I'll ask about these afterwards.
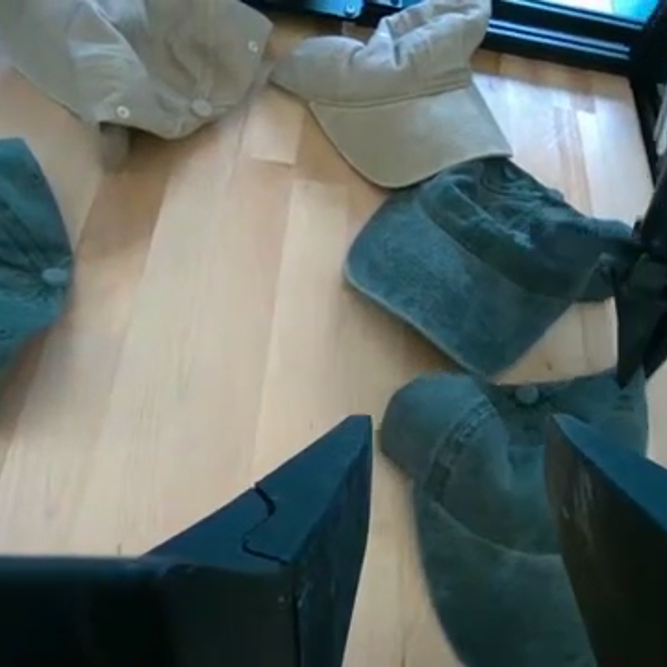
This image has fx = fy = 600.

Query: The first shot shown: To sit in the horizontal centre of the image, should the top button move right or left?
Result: Left.
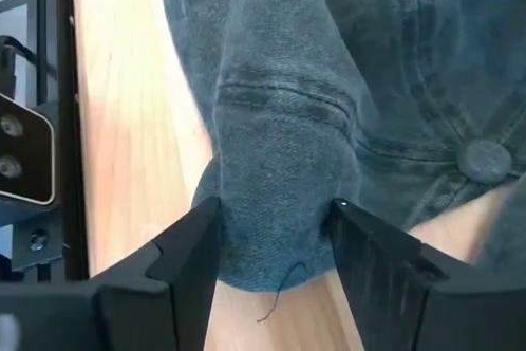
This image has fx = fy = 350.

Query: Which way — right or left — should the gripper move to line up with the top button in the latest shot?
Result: Right.
